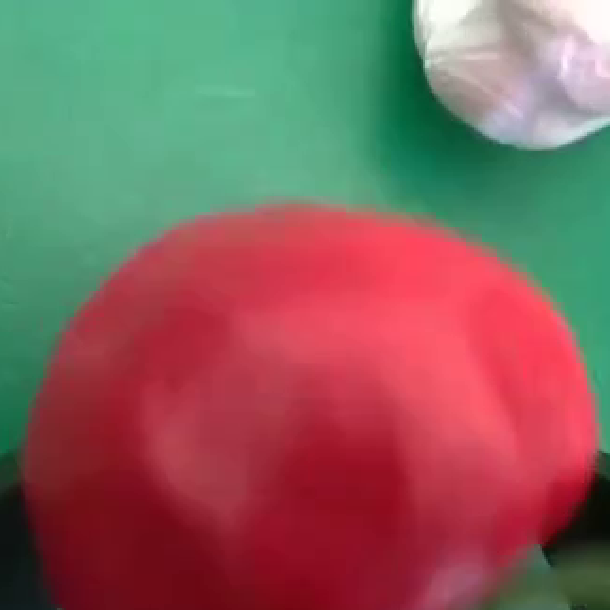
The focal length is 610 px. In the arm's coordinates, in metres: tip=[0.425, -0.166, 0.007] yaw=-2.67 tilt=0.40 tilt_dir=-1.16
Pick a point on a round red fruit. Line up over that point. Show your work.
Round red fruit: at (310, 416)
Spot straight below the gripper: (315, 447)
Offset right in the image ≈ -0.005 m
Offset up in the image ≈ 0.009 m
Image right, in the arm's axes = (cos(yaw), sin(yaw)) = (cos(-2.67), sin(-2.67)) = (-0.891, -0.454)
Image up, in the arm's axes = (-sin(yaw), cos(yaw)) = (0.454, -0.891)
Move = offset right × image right + offset up × image up = -0.005 × (-0.891, -0.454) + 0.009 × (0.454, -0.891) = (0.009, -0.006) m
Target = tip + move = (0.425, -0.166) + (0.009, -0.006) = (0.434, -0.172) m
Distance to move = √(0.009² + (-0.006)²) = 0.011 m
Lined up already (within 0.02 m)? 0.011 < 0.02, so yes
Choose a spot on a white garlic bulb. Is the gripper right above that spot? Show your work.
White garlic bulb: at (588, 68)
Spot straight below the gripper: (315, 447)
Offset right in the image ≈ 0.034 m
Offset up in the image ≈ 0.055 m
Image right, in the arm's axes = (cos(yaw), sin(yaw)) = (cos(-2.67), sin(-2.67)) = (-0.891, -0.454)
Image up, in the arm's axes = (-sin(yaw), cos(yaw)) = (0.454, -0.891)
Move = offset right × image right + offset up × image up = 0.034 × (-0.891, -0.454) + 0.055 × (0.454, -0.891) = (-0.005, -0.064) m
Target = tip + move = (0.425, -0.166) + (-0.005, -0.064) = (0.420, -0.230) m
Distance to move = √((-0.005)² + (-0.064)²) = 0.064 m
Lined up (within 0.02 m)? 0.064 ≥ 0.02, so no
